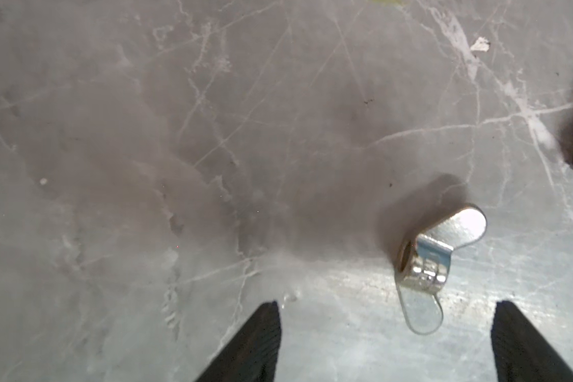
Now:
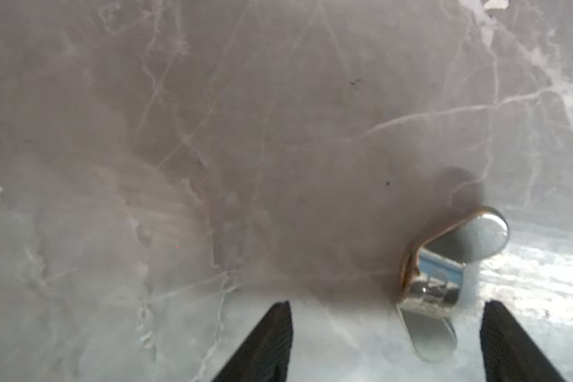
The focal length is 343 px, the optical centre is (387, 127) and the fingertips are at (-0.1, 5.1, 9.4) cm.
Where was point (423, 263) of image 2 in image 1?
[420, 247]
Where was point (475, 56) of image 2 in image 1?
[463, 86]
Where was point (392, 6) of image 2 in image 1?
[400, 44]
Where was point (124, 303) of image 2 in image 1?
[152, 286]
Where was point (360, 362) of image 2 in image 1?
[361, 338]
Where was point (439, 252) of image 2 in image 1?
[433, 238]
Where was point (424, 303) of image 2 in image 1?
[419, 282]
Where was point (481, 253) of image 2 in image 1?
[465, 241]
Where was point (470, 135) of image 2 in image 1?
[457, 148]
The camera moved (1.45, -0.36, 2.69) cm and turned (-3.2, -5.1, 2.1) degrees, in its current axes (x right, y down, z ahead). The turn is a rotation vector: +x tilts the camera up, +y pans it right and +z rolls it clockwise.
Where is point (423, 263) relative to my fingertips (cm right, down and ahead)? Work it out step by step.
In image 1: (420, 247)
Lens distortion: small
Corrected for the turn = (420, 247) rotated by (3.2, 5.1, -2.1) degrees = (454, 225)
Shift in y = 225 - 263 = -38 px
Pixels from centre = 225 - 127 = 98 px
Depth = (focal length * move down - pixels from centre * move ahead) / shift = (343 * (-0.36) - 98 * 2.69) / (-38) = (-123.48 - 263.62) / (-38) = -387.1 / (-38) = 10.2 cm
Right of the camera ~ 1.1 cm
Down from the camera ~ 3.8 cm
From the fingertips = (right, down, depth) - fingertips = (1.1, 3.8, 10.2) - (-0.1, 5.1, 9.4) = (1.2, -1.3, 0.8) cm
Would closing now pinch that exact spot? maybe
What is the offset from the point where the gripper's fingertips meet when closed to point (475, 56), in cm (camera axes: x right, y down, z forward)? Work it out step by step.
In image 1: (463, 86)
Lens distortion: small
Corrected for the turn = (463, 86) rotated by (3.2, 5.1, -2.1) degrees = (495, 62)
Shift in x = 495 - 475 = 20 px
Pixels from centre = 495 - 387 = 108 px
Depth = (focal length * move right - pixels from centre * move ahead) / shift = (343 * 1.45 - 108 * 2.69) / 20 = (497.35 - 290.52) / 20 = 206.83 / 20 = 10.3 cm
Right of the camera = (x - centre x) * depth / focal length = (475 - 387) * 10.3 / 343 = 2.6 cm
Down from the camera = (y - centre y) * depth / focal length = (56 - 127) * 10.3 / 343 = -2.1 cm
From the fingertips = (right, down, depth) - fingertips = (2.6, -2.1, 10.3) - (-0.1, 5.1, 9.4) = (2.7, -7.2, 0.9) cm
Would closing now pinch that exact spot? no
